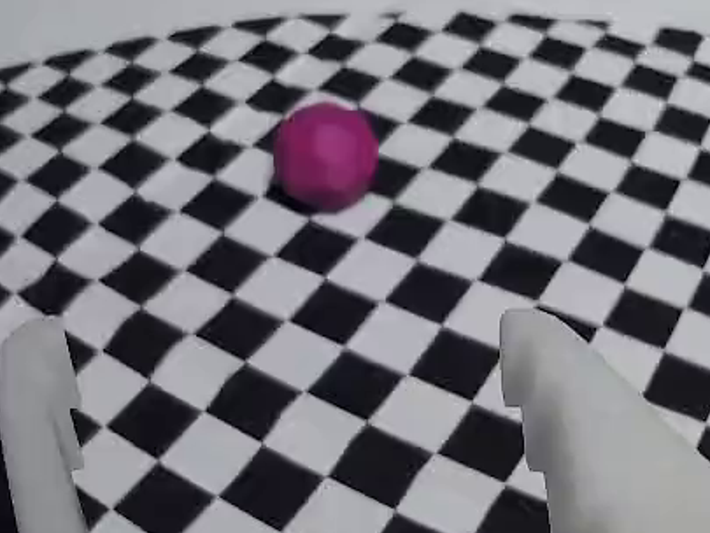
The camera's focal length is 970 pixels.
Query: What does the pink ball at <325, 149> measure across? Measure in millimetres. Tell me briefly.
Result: Just about 33 millimetres.
